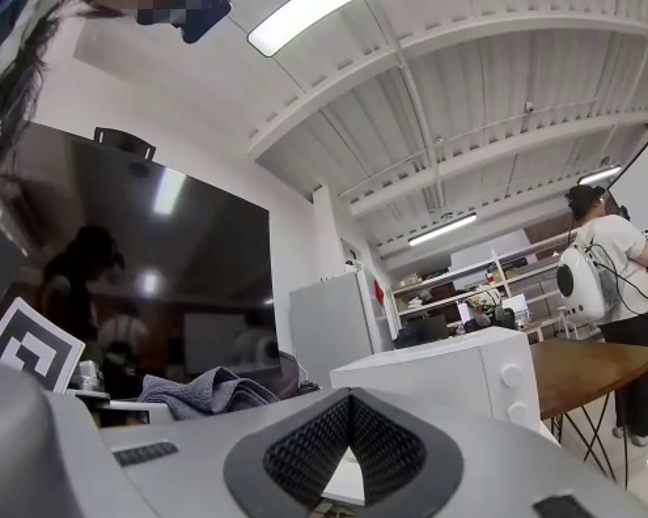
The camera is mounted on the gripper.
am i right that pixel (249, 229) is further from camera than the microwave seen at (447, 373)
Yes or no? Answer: Yes.
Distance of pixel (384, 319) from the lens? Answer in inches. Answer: Maybe 49.7 inches.
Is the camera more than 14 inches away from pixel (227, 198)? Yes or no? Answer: Yes.
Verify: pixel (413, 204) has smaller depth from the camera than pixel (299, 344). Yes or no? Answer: No.
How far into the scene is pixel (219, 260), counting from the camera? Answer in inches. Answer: Maybe 25.5 inches.
